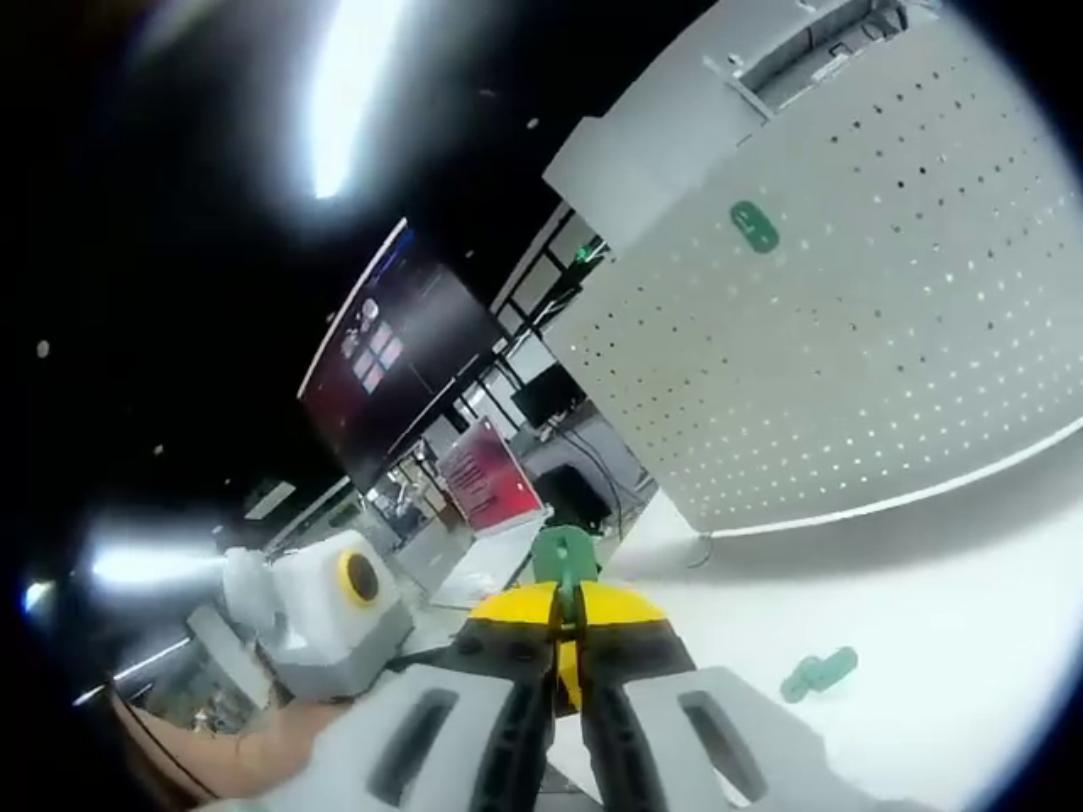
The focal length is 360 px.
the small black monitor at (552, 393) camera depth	309.3 cm.
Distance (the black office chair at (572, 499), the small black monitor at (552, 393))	96.5 cm.
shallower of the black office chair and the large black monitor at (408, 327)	The large black monitor.
